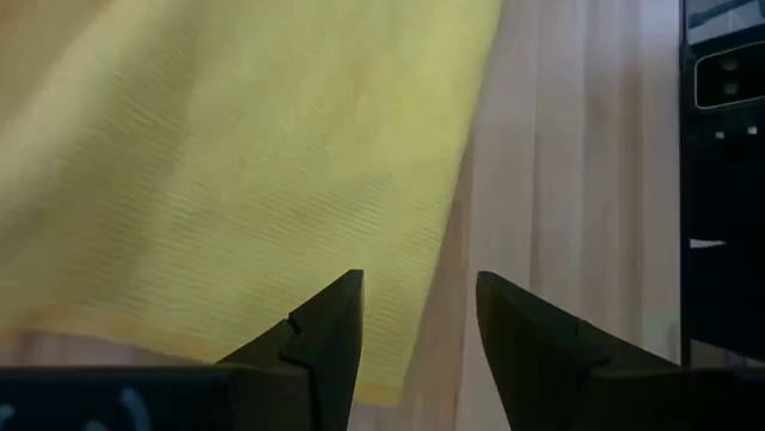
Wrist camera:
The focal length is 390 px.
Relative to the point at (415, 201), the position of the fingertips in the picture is lower.
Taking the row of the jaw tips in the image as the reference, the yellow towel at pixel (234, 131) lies above it.
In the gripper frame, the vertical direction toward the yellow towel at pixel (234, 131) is up.
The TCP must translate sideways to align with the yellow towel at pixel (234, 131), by 0.055 metres to the left.
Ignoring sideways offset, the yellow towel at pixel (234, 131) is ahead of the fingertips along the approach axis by 0.020 metres.
